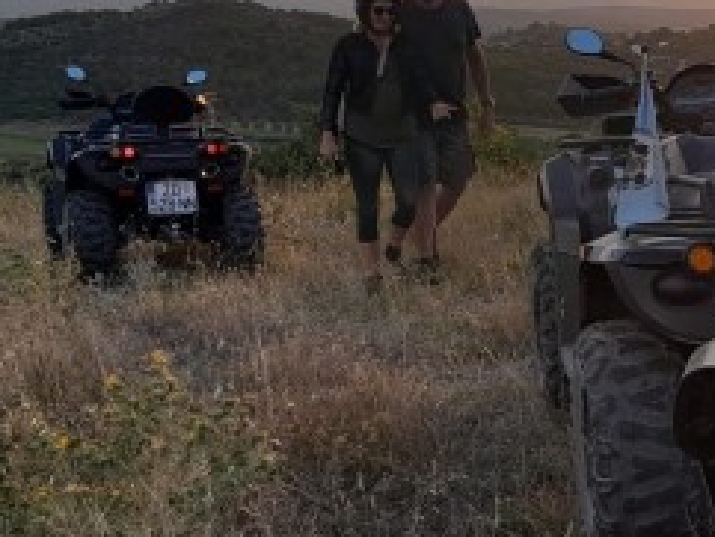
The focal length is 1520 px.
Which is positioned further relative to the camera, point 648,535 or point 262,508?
point 262,508

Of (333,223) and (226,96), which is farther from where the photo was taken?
(226,96)

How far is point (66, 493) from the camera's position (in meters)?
4.04

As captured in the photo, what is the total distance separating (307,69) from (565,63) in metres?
12.1

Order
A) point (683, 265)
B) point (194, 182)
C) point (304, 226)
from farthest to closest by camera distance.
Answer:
point (304, 226)
point (194, 182)
point (683, 265)

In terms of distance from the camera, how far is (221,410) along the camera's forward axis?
14.6 feet

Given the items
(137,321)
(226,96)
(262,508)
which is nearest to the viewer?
(262,508)

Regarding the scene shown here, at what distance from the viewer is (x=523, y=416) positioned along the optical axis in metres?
5.85

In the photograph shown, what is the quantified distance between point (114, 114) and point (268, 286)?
2.22 metres

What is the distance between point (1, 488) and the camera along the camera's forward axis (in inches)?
162

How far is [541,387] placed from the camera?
619 centimetres

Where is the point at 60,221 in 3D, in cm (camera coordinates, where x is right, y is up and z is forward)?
(-200, 33, 1048)

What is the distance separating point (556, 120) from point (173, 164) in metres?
15.1

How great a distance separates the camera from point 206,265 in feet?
33.8

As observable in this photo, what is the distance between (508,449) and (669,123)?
4.40 feet

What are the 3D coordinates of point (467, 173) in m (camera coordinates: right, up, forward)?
(0.66, 0.57, 9.08)

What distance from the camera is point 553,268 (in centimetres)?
578

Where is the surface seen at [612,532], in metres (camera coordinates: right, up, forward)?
(0.66, -0.68, 3.94)

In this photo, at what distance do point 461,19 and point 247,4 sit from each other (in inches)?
1777

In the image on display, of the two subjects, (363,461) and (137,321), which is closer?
(363,461)

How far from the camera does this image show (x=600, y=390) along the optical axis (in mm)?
4001

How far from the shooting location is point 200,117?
34.7ft

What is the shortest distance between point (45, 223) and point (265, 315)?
3.34 m
